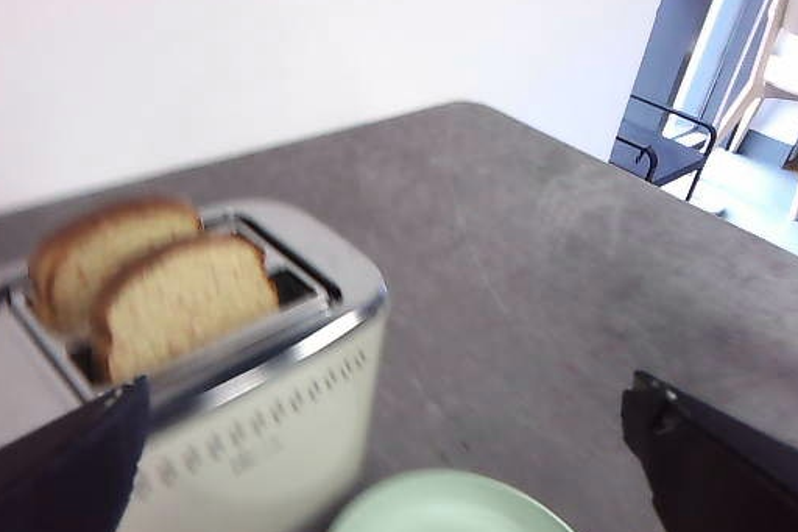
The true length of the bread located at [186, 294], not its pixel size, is 10 centimetres.
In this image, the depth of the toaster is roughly 39 centimetres.
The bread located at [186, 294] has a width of 6 centimetres.
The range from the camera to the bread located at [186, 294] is 38 centimetres.
